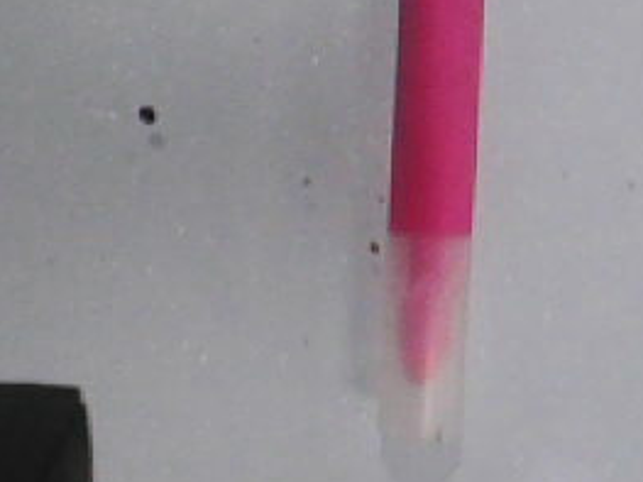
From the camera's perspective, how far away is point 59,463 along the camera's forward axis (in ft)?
0.33

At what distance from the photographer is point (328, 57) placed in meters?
0.22

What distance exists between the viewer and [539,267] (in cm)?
21.9

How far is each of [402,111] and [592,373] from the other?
0.06m

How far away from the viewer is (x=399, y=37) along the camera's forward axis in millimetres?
215

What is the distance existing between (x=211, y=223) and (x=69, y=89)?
36 millimetres

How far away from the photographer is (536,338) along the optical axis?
0.720 feet

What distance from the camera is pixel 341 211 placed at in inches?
8.72

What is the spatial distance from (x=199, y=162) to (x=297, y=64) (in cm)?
2.5

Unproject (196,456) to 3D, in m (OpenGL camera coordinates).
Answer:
(-0.023, -0.039, -0.224)

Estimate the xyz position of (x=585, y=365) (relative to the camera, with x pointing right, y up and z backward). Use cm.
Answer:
(4.9, -2.3, -21.9)

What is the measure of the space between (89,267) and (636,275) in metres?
0.10

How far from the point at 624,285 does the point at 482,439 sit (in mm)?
39

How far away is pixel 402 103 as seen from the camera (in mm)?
212

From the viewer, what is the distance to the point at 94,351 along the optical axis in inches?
8.88

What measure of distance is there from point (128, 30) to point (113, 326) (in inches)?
2.14

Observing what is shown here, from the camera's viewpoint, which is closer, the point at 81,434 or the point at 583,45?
the point at 81,434

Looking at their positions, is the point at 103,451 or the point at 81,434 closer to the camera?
the point at 81,434

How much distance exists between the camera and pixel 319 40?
0.725 feet

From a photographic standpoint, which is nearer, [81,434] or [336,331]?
[81,434]

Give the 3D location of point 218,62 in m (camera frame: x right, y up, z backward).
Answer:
(-0.019, 0.033, -0.223)
